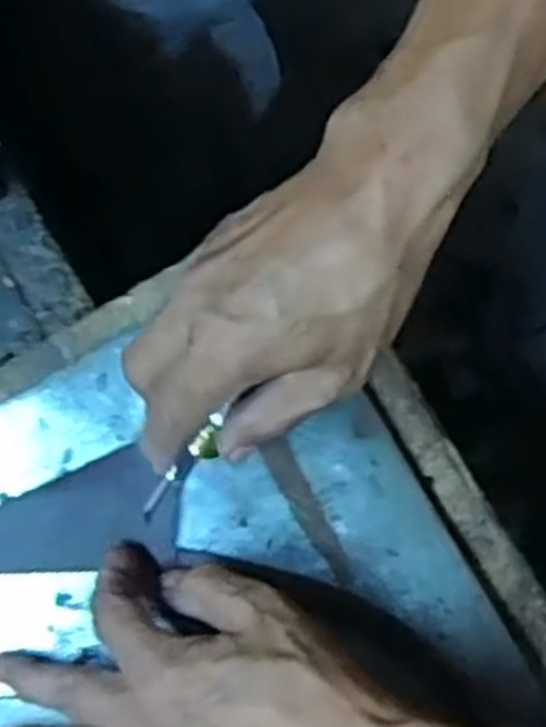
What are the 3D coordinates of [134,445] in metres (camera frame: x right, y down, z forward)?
(-0.061, 0.036, 0.443)

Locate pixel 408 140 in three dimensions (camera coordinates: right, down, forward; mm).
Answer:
(46, -75, 328)

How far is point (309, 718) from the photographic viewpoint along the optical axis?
34.3cm

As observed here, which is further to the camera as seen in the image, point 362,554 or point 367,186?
point 362,554

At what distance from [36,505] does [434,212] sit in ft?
0.74

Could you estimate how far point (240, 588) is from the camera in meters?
0.38

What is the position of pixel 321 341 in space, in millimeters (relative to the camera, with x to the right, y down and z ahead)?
(17, -8, 339)

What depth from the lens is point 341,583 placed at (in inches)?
16.68

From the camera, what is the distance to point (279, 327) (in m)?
0.33

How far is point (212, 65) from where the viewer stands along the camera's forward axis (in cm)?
117.6

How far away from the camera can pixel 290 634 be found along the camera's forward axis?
1.185 ft

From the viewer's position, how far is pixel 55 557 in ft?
1.44

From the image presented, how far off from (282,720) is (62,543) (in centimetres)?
14.1

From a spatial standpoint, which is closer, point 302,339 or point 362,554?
point 302,339

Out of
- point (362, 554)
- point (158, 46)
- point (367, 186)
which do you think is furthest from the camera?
point (158, 46)

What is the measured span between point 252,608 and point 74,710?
0.296 feet

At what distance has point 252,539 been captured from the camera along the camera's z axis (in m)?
0.43

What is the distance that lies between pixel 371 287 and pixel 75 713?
21.2cm

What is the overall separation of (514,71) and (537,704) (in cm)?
25.3

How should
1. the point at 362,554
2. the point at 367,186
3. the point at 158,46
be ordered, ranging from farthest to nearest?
1. the point at 158,46
2. the point at 362,554
3. the point at 367,186

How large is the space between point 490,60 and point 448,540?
0.666ft

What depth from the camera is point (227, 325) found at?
33.9 cm

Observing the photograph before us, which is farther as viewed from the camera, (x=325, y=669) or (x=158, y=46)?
(x=158, y=46)
